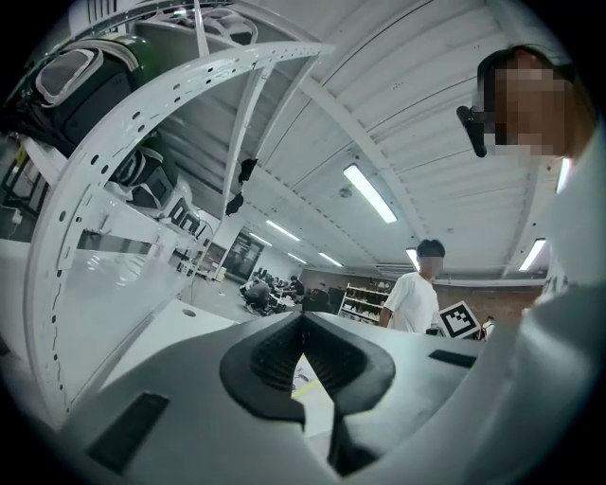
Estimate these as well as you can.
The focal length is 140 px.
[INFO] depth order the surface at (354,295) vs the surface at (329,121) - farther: surface at (354,295)
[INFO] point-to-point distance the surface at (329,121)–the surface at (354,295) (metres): 4.97
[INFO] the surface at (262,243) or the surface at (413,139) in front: surface at (413,139)
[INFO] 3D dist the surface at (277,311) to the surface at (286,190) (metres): 2.70
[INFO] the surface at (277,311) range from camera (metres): 3.03
